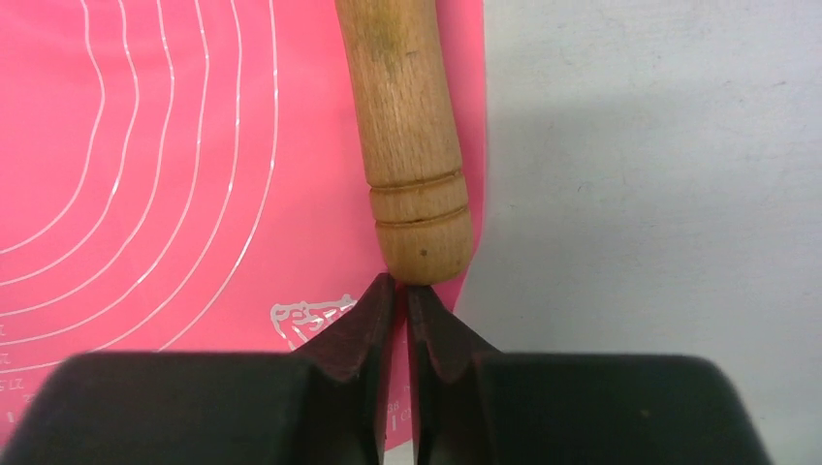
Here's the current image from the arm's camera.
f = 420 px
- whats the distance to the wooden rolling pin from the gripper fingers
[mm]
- 51 mm
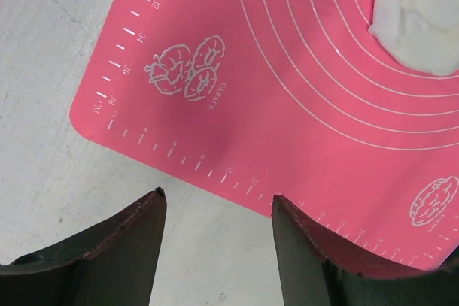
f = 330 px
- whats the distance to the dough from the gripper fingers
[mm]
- 163 mm
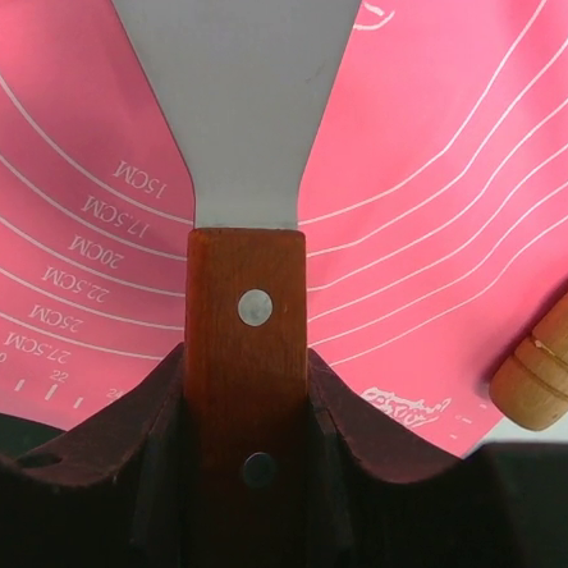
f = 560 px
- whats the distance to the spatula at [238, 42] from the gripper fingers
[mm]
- 79 mm
